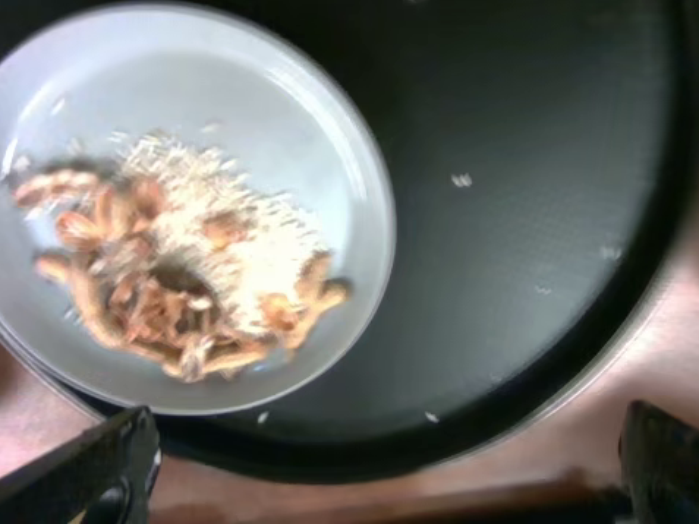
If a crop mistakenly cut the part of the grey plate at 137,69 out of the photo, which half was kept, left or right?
right
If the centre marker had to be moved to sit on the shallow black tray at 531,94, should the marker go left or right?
right
